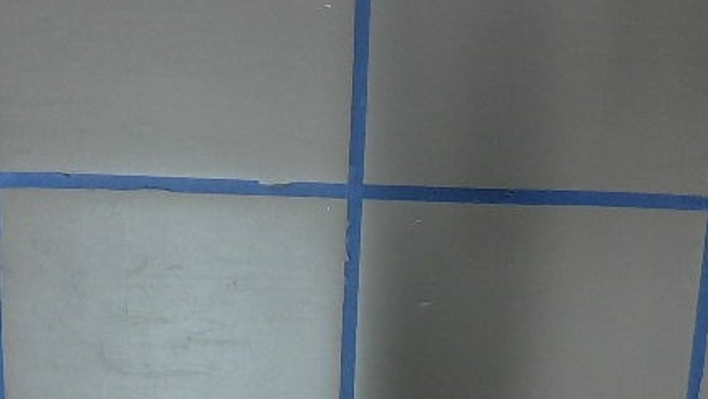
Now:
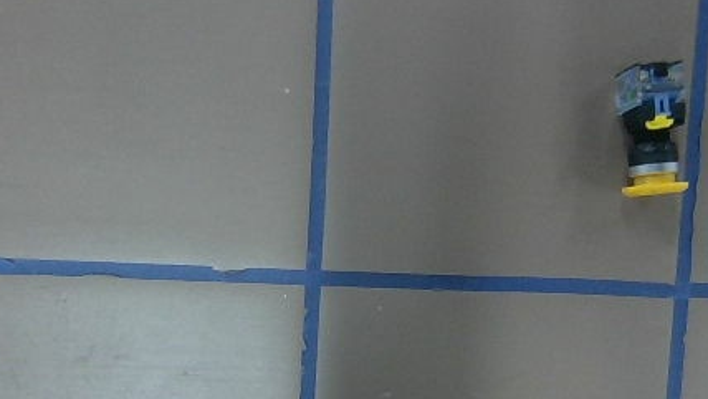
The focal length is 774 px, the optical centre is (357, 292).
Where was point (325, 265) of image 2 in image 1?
[366, 179]
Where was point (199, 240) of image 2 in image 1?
[246, 155]
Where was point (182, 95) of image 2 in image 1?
[228, 11]
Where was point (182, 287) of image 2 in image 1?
[231, 201]
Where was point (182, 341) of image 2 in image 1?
[231, 253]
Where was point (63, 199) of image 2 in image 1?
[115, 116]
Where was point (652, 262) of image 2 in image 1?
[688, 176]
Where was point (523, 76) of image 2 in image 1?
out of view
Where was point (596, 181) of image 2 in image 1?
[635, 94]
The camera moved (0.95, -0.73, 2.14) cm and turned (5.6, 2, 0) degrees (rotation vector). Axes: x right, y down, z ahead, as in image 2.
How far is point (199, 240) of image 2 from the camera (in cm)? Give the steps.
In image 1: (246, 155)
Lens distortion: small
Corrected for the turn = (246, 155) rotated by (-5.6, -2, 0) degrees = (220, 231)
Shift in x = 220 − 199 = 21 px
Pixels from centre = 220 − 357 = -137 px
Depth = (focal length × move right − pixels from centre × move ahead) / shift = (774 × 0.95 − (-137) × 2.14) / 21 = (735.3 − (-293.18)) / 21 = 1028.48 / 21 = 49.0 cm
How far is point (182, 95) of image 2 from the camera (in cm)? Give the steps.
In image 1: (228, 11)
Lens distortion: small
Corrected for the turn = (228, 11) rotated by (-5.6, -2, 0) degrees = (204, 92)
Shift in x = 204 − 182 = 22 px
Pixels from centre = 204 − 357 = -153 px
Depth = (focal length × move right − pixels from centre × move ahead) / shift = (774 × 0.95 − (-153) × 2.14) / 22 = (735.3 − (-327.42)) / 22 = 1062.72 / 22 = 48.3 cm
